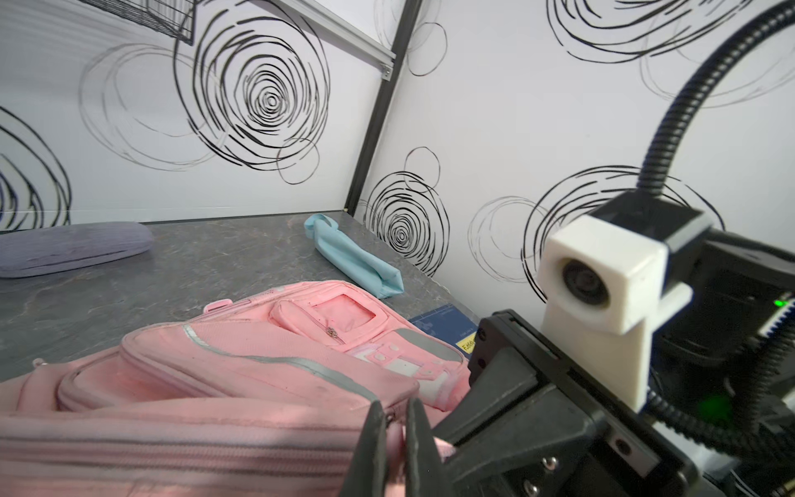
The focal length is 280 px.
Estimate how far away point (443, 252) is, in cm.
76.6
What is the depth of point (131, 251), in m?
0.42
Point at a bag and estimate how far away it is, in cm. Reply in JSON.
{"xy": [211, 437], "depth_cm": 9.8}
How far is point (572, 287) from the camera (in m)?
0.11
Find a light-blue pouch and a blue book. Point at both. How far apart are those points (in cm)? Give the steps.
Light-blue pouch: at (377, 276), depth ~ 57.7 cm
Blue book: at (445, 323), depth ~ 57.6 cm
Gap in the image plane ~ 16.9 cm
Depth gap = 57.7 - 57.6 = 0.1 cm
Straight-line distance = sqrt(gap in the image plane**2 + depth gap**2) = sqrt(16.9**2 + 0.1**2) = 16.9 cm
